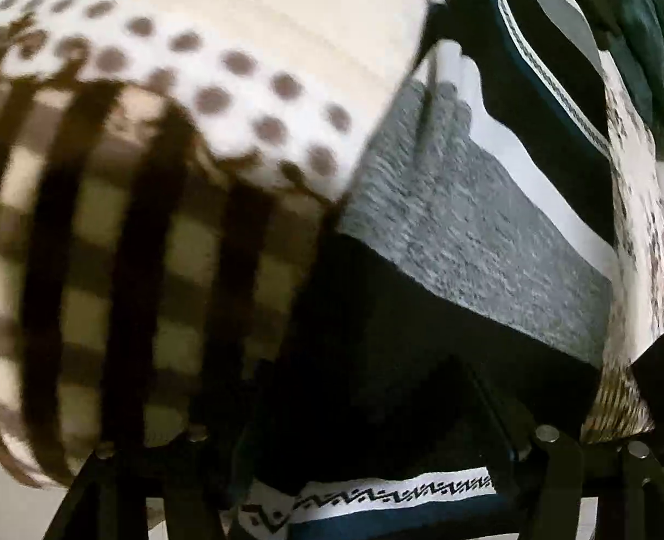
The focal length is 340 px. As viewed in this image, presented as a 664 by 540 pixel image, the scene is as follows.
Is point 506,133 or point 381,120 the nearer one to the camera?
point 381,120

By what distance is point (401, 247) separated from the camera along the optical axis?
4.45 inches

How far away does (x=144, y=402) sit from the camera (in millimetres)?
78

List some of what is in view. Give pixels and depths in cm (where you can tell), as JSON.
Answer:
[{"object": "floral cloth", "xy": [640, 235], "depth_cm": 36.1}, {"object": "patterned white waistband", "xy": [395, 495], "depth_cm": 11.0}, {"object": "dark green garment", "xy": [650, 61]}]

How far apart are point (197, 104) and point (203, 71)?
1.3 cm

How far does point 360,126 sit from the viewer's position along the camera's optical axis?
4.30 inches

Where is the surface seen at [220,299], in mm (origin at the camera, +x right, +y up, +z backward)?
(-31, -8, -88)

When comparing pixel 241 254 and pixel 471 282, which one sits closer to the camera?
pixel 241 254

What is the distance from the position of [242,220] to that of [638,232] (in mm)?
565

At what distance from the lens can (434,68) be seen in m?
0.12

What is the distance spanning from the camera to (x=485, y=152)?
0.452 ft

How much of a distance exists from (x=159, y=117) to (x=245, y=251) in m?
0.05

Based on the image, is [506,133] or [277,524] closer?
[277,524]

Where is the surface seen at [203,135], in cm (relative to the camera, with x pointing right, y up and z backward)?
(-3.7, 3.8, -8.4)

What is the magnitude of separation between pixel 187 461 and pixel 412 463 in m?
0.09

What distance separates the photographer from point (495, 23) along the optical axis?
0.480 feet

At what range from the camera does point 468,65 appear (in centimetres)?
13.5

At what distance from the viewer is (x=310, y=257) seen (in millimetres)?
100
